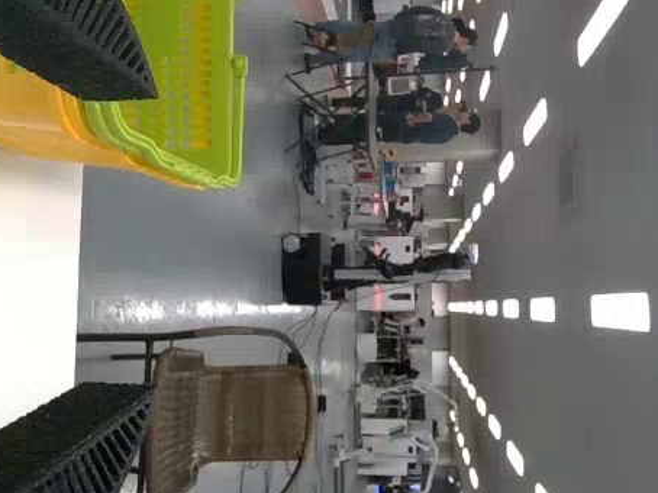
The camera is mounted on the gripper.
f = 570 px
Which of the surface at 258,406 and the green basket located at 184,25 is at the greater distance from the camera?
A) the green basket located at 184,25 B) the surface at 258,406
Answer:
B
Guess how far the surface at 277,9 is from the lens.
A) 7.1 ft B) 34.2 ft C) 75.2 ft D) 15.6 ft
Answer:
D
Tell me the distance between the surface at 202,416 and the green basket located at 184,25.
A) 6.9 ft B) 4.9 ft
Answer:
B
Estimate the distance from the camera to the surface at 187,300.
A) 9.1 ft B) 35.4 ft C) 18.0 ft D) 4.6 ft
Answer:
A
